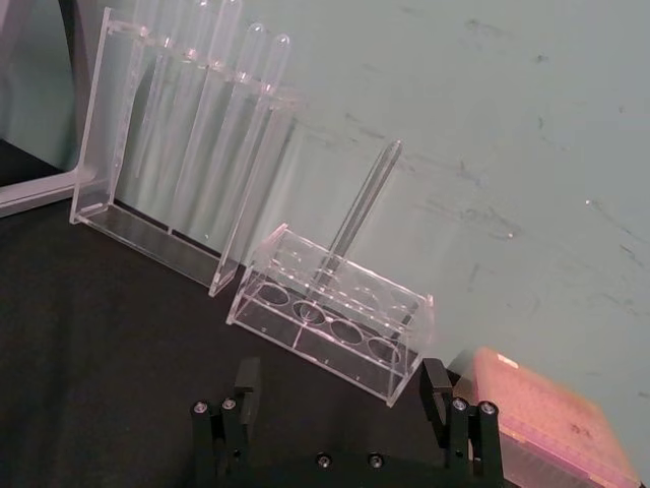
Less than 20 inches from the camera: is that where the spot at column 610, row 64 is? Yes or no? yes
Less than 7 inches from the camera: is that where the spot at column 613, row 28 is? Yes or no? no
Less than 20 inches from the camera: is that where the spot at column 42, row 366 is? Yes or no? yes
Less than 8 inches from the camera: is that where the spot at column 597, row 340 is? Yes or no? no
